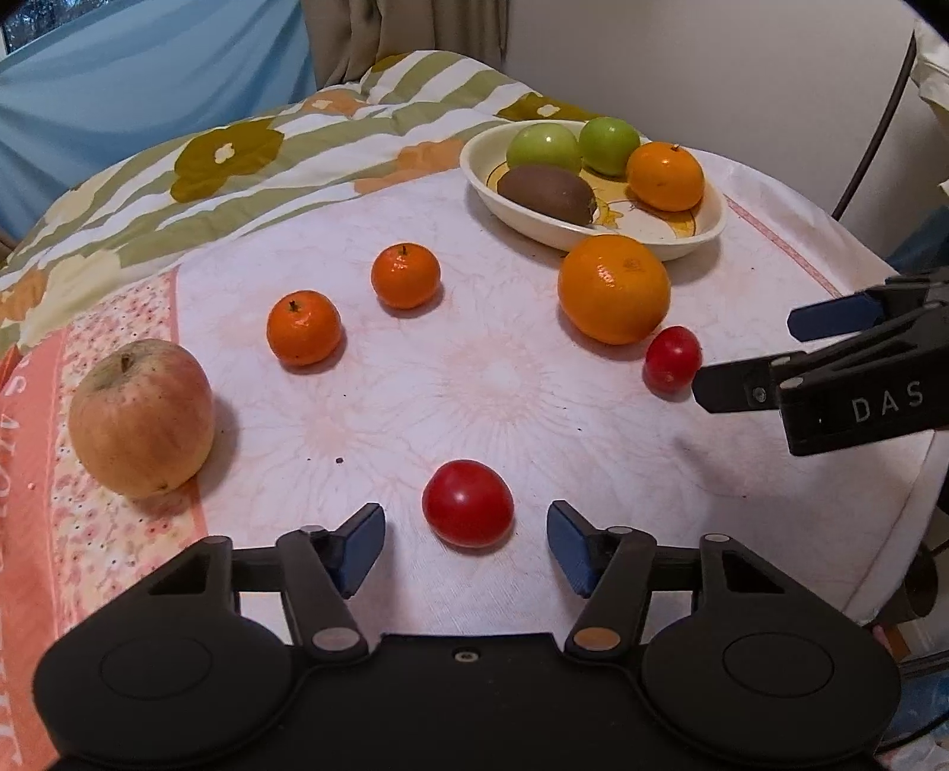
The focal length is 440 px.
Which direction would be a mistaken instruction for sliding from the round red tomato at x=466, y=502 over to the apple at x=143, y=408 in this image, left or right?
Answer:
Right.
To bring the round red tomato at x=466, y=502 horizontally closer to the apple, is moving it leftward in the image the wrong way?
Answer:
No.
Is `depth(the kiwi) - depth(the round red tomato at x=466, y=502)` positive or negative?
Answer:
Positive.
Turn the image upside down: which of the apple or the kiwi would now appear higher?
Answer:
The apple.
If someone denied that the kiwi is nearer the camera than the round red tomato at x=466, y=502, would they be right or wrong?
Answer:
Right.
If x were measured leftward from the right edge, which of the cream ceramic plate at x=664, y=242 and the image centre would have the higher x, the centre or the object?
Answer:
The centre.
